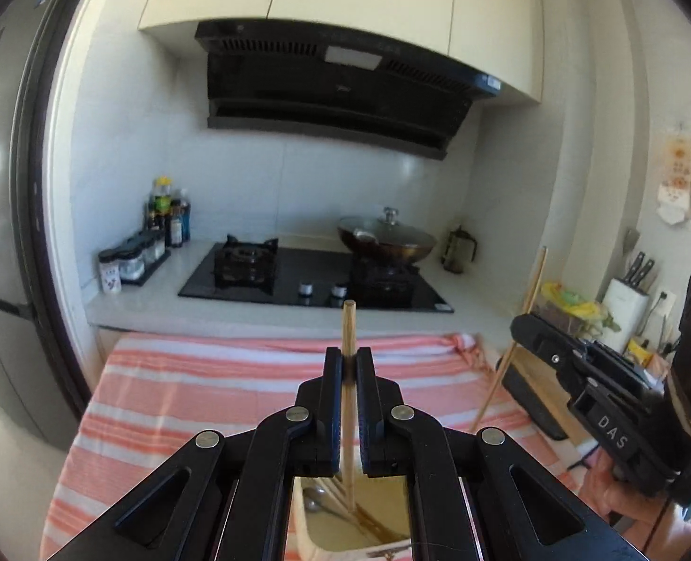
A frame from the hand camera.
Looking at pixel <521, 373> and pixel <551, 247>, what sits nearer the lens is pixel <521, 373>.
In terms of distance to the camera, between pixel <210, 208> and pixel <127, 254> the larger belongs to pixel <210, 208>.
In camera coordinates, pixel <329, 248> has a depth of 113.9 centimetres.
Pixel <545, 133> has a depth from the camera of 68.8 centimetres.
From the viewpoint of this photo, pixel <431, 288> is 92.6 centimetres away.
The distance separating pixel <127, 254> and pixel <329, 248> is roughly 73.9 centimetres.
